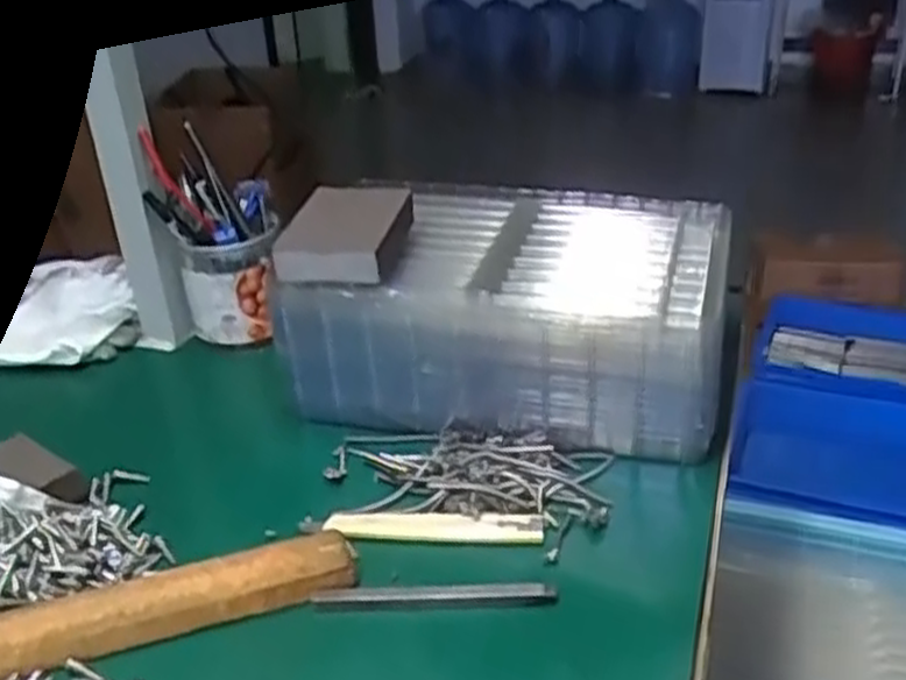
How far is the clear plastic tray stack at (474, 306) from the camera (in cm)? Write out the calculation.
Opposite edges: (271, 295), (723, 335)
Real size ≈ 31.2 cm
Size in the image = √((723 − 271)² + (335 − 295)²) = 454 px
Focal length ≈ 930 px
Depth = focal length × real size / size in the image = 930 × 31.2 / 454 = 63.9 cm
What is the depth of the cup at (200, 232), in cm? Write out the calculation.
Opposite edges: (184, 120), (269, 338)
Real size ≈ 17.9 cm
Size in the image = √((269 − 184)² + (338 − 120)²) = 234 px
Depth = focal length × real size / size in the image = 930 × 17.9 / 234 = 71.1 cm
